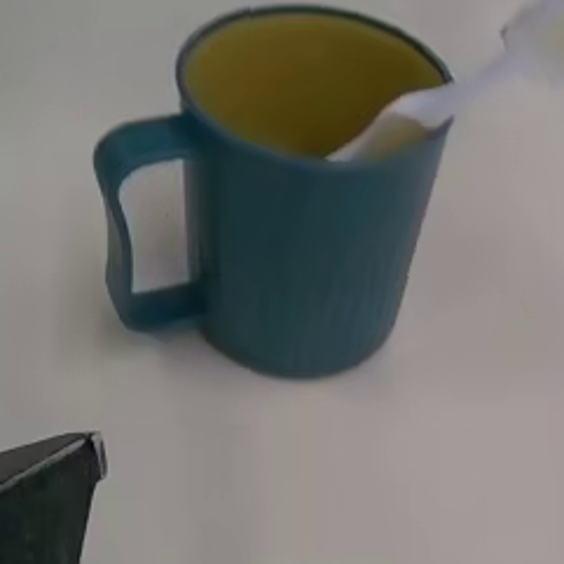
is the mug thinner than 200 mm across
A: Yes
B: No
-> A
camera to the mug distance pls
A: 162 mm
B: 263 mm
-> B
